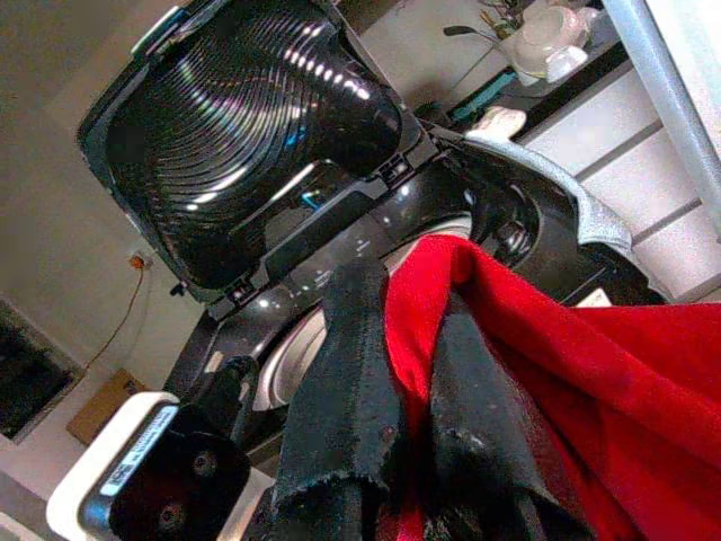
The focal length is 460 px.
What is the depth value of the spot at pixel (x=382, y=244)? Answer: around 71.2 centimeters
From the camera's point of view, is the spot at pixel (x=408, y=292) more than 4 centimeters away? Answer: yes
I'm trying to tell which is farther from the camera, the spot at pixel (x=148, y=88) or the spot at pixel (x=601, y=49). Answer: the spot at pixel (x=601, y=49)
Could you check which is nearer to the camera, the spot at pixel (x=386, y=347) or the spot at pixel (x=384, y=104)? Answer: the spot at pixel (x=386, y=347)
quick q: the spot at pixel (x=611, y=180) under 44 centimeters from the cam? Answer: no
